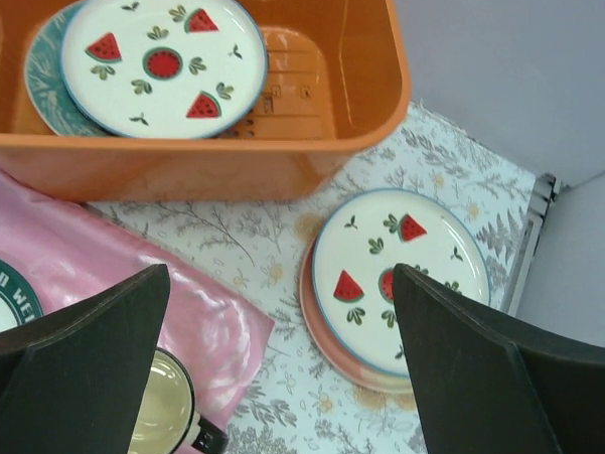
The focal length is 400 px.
### In terms of the image's left and right, which way does the teal floral plate at column 51, row 100 go to reach the orange plastic bin at column 335, row 97?
(A) right (B) left
(A) right

### fingertips short of the orange plastic bin at column 335, row 97 after moving the gripper 21 centimeters forward?
(A) Yes (B) No
(A) Yes

